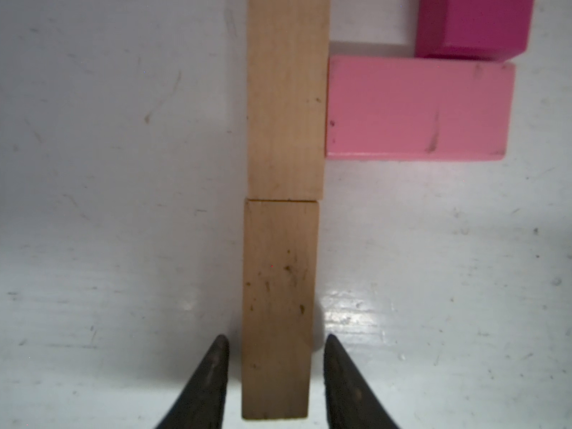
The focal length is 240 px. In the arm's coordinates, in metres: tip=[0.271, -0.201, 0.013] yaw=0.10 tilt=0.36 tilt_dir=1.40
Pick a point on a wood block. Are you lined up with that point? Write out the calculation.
Wood block: pixel (281, 224)
Going straight down, the gripper lands at: (274, 346)
Error right in the picture ≈ 0.002 m
Error up in the picture ≈ 0.047 m
Picture right, in the arm's axes = (cos(yaw), sin(yaw)) = (cos(0.10), sin(0.10)) = (0.995, 0.100)
Picture up, in the arm's axes = (-sin(yaw), cos(yaw)) = (-0.100, 0.995)
Move = error right × picture right + error up × picture up = 0.002 × (0.995, 0.100) + 0.047 × (-0.100, 0.995) = (-0.003, 0.047) m
Target = tip + move = (0.271, -0.201) + (-0.003, 0.047) = (0.268, -0.154) m
Distance to move = √((-0.003)² + 0.047²) = 0.047 m
Lined up (within 0.02 m)? 0.047 ≥ 0.02, so no
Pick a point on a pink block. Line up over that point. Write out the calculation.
Pink block: pixel (408, 108)
Going straight down, the gripper lands at: (274, 346)
Error right in the picture ≈ 0.041 m
Error up in the picture ≈ 0.081 m
Picture right, in the arm's axes = (cos(yaw), sin(yaw)) = (cos(0.10), sin(0.10)) = (0.995, 0.100)
Picture up, in the arm's axes = (-sin(yaw), cos(yaw)) = (-0.100, 0.995)
Move = error right × picture right + error up × picture up = 0.041 × (0.995, 0.100) + 0.081 × (-0.100, 0.995) = (0.033, 0.085) m
Target = tip + move = (0.271, -0.201) + (0.033, 0.085) = (0.304, -0.116) m
Distance to move = √(0.033² + 0.085²) = 0.091 m
Lined up before the move (within 0.02 m)? 0.091 ≥ 0.02, so no
